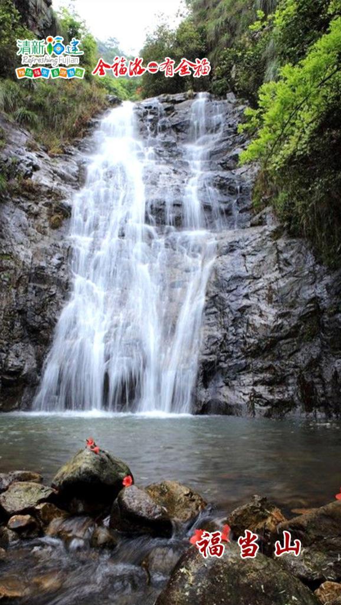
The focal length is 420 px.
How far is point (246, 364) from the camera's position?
932 centimetres

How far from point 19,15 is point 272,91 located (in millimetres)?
14546

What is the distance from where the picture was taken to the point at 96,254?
12.7 metres

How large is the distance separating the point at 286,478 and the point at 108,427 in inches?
152

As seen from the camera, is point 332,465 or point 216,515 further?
point 332,465

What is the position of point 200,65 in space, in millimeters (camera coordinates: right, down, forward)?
(1493, -11681, 20547)

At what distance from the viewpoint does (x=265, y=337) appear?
941 centimetres

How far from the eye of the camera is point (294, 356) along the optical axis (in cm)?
907

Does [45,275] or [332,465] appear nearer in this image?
[332,465]

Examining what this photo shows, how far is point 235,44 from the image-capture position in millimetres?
19859

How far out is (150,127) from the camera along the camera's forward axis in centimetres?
1952

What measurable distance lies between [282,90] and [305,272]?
448 cm

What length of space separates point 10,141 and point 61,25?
1063 cm

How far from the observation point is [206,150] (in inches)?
681

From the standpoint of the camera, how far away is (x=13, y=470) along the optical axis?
458cm

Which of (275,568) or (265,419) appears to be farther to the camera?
(265,419)

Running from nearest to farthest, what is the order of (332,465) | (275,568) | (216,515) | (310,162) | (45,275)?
(275,568) < (216,515) < (332,465) < (310,162) < (45,275)

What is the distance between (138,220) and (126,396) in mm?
6499

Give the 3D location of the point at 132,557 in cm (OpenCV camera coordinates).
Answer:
(-28, 185, 303)

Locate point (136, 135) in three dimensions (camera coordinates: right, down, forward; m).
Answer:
(-1.54, -7.62, 19.03)

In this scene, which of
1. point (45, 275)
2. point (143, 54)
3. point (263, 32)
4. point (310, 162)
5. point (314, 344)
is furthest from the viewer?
point (143, 54)

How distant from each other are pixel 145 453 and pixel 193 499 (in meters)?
2.01

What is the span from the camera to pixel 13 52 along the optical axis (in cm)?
1673
